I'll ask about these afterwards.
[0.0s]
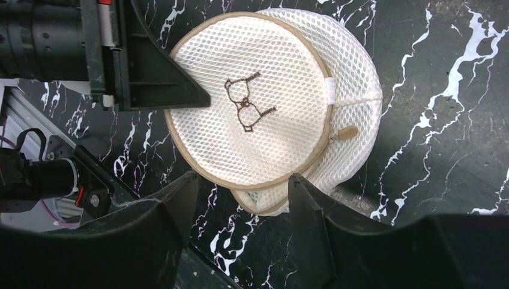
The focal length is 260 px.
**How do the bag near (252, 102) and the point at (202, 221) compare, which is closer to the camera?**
bag near (252, 102)

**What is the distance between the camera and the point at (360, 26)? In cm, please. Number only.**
22.9

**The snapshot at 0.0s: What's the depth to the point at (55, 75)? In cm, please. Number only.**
20.2

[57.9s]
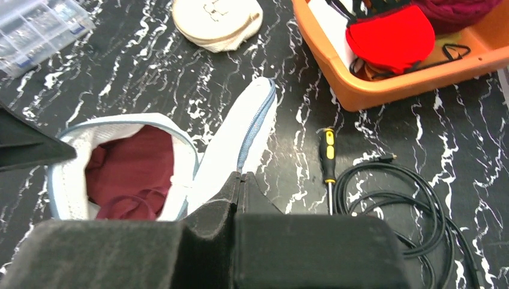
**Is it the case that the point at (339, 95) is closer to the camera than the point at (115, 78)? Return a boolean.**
True

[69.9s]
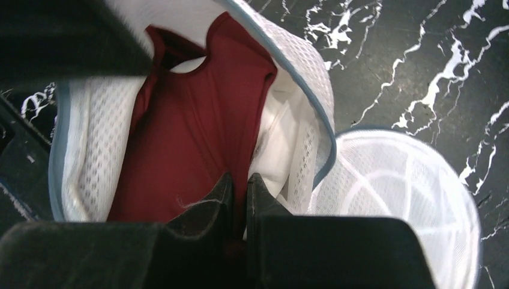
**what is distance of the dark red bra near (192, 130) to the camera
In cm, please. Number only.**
17.0

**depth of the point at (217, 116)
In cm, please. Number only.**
16.6

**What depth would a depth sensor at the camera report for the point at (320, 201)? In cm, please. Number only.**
22.7

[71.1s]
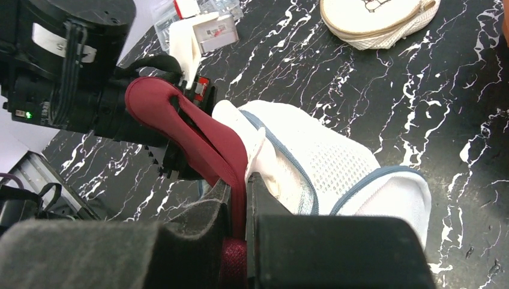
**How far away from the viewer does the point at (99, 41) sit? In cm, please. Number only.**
14.8

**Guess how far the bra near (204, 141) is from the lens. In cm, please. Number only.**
13.3

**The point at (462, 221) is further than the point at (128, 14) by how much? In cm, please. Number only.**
12.1

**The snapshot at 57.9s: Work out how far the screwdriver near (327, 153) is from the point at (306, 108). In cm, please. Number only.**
10.0

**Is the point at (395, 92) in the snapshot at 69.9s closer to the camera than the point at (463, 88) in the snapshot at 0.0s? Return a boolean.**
False

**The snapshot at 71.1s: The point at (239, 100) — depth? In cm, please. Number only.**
47.1

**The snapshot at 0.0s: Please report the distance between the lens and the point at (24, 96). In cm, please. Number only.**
53.9

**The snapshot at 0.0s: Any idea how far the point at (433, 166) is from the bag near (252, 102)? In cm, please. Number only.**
16.4

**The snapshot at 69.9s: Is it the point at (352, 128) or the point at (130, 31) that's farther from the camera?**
point at (352, 128)

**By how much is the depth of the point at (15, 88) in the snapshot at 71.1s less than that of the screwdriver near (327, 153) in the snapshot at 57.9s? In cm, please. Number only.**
22.7

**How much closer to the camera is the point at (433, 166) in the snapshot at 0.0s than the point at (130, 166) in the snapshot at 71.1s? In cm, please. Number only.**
27.9

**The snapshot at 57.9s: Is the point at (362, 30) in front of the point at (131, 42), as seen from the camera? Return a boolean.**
True

